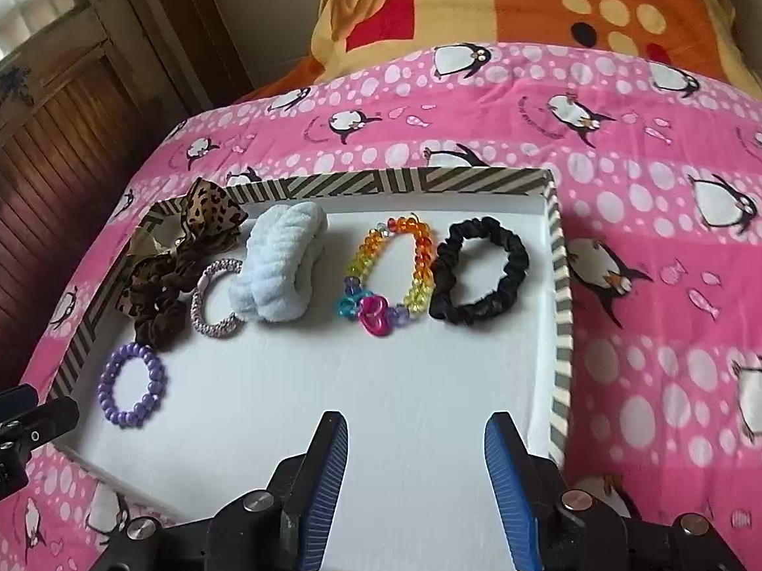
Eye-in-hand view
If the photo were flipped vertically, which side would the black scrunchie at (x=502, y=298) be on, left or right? right
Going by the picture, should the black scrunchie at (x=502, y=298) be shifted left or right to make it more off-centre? right
